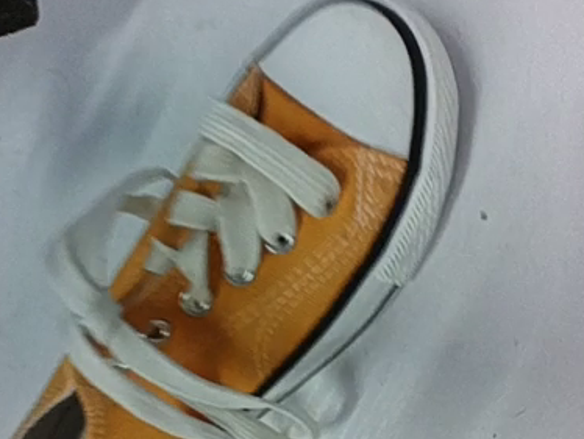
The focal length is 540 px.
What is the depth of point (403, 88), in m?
0.151
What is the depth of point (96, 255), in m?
0.156
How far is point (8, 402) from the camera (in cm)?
30.1
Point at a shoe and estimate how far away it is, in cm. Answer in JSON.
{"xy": [297, 219], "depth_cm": 15.9}
